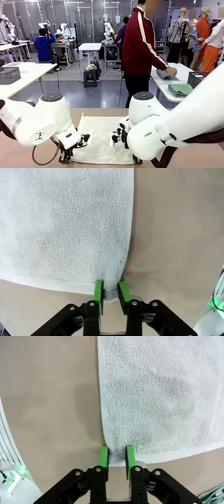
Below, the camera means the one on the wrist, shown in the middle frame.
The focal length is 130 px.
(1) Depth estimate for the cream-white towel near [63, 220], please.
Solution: 13.2 centimeters.
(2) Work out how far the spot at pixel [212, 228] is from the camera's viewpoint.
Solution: 11.4 centimeters.
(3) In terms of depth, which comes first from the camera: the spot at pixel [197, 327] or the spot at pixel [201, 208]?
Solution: The spot at pixel [201, 208].
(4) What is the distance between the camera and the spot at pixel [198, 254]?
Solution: 12.7 centimeters.
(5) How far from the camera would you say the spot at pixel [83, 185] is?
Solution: 11.5 centimeters.
